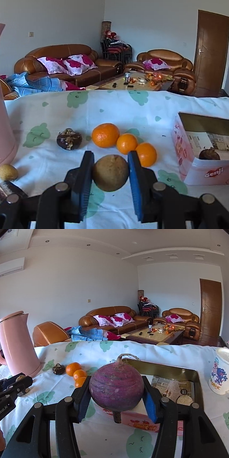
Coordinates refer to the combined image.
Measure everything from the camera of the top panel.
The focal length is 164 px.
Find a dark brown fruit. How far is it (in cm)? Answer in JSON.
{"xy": [69, 139], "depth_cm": 25.8}
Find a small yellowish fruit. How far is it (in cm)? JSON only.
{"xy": [7, 172], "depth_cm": 18.0}
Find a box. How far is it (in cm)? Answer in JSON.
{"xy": [203, 169], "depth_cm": 18.5}
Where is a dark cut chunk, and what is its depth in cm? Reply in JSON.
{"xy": [4, 192], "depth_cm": 13.4}
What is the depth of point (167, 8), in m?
3.41
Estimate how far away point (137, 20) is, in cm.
385.6
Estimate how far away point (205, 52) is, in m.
3.51
